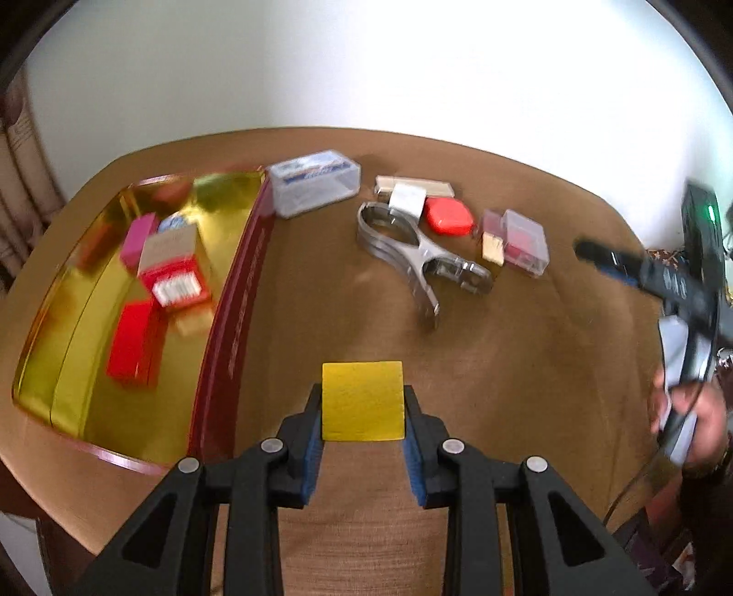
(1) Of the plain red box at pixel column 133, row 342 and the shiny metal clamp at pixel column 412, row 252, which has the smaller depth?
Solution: Should be the plain red box.
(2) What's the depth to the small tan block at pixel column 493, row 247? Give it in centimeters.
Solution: Somewhere near 22.6 cm.
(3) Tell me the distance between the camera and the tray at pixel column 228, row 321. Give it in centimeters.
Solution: Looks like 14.0 cm.
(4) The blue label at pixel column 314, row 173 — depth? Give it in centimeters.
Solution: Estimated at 23.7 cm.
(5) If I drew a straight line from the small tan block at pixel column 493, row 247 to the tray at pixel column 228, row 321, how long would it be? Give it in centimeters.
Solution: 21.5 cm or so.
